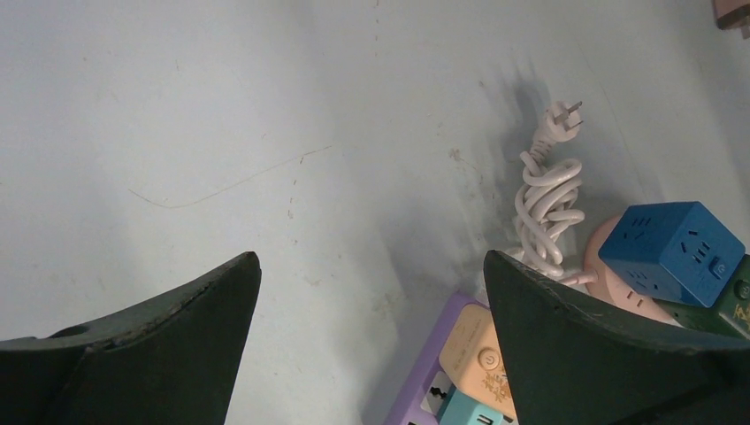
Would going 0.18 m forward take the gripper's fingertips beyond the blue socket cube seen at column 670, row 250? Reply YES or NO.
YES

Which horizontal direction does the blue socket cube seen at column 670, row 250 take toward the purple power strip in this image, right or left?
left

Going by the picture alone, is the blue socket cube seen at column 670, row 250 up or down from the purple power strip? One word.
up

